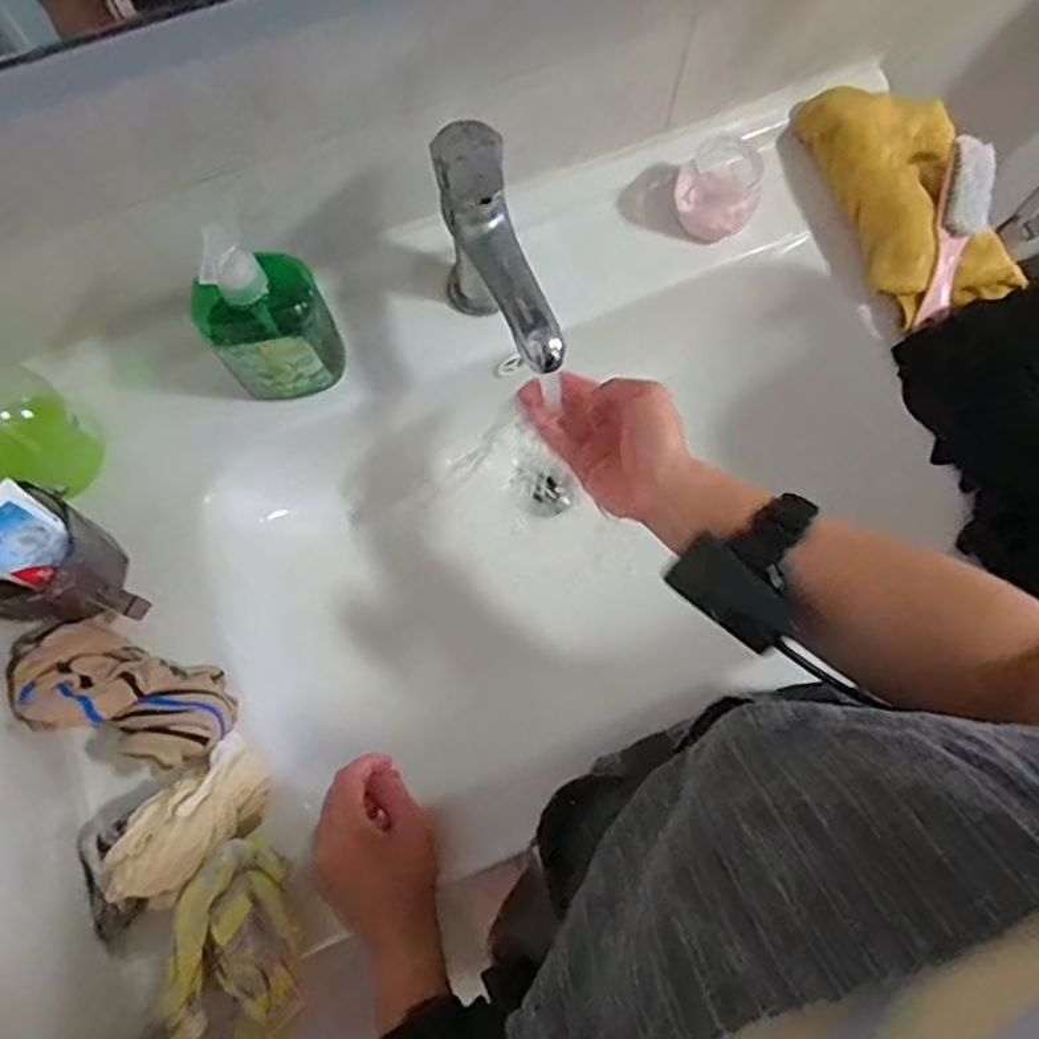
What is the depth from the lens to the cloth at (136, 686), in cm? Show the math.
Edge pixels: (10, 654), (234, 727)
True size parallel to the image plane ≈ 15.7 cm
Size in the image = √((234 - 10)² + (727 - 654)²) = 236 px
Focal length ≈ 760 px
Distance from the camera = focal length · true size / size in the image = 760 · 15.7 / 236 = 50.6 cm
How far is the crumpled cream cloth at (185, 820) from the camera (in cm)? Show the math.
Edge pixels: (107, 902), (261, 755)
True size parallel to the image plane ≈ 13.8 cm
Size in the image = √((261 - 107)² + (902 - 755)²) = 213 px
Distance from the camera = focal length · true size / size in the image = 760 · 13.8 / 213 = 49.2 cm
